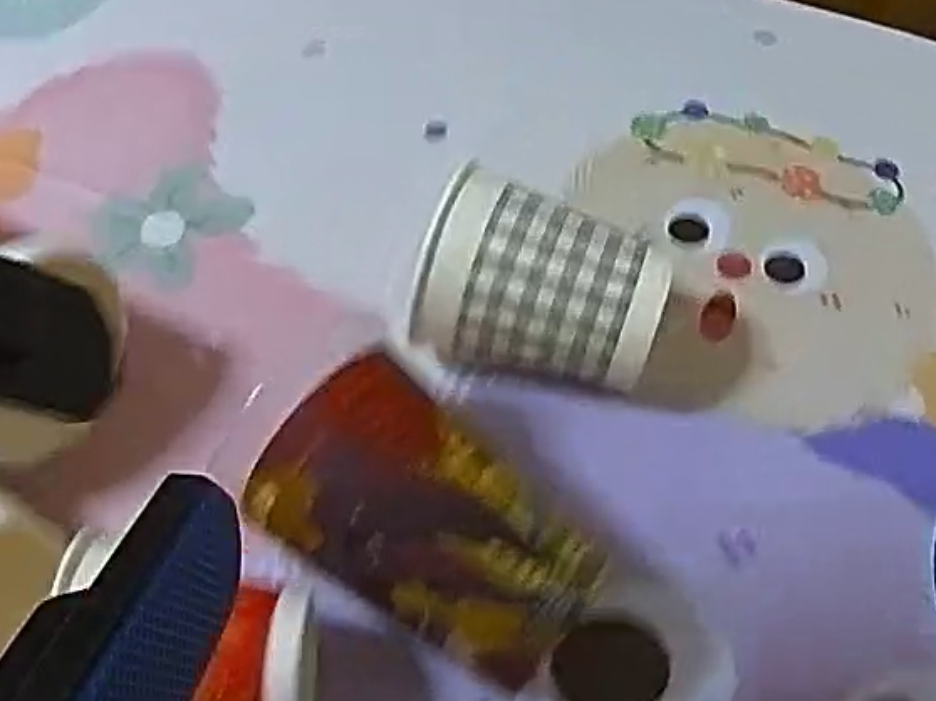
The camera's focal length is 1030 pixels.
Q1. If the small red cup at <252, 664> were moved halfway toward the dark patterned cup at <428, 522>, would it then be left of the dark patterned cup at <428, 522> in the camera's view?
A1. yes

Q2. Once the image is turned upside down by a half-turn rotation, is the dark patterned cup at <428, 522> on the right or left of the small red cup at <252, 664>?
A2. left

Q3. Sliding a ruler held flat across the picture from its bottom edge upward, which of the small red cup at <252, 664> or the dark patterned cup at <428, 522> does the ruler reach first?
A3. the small red cup

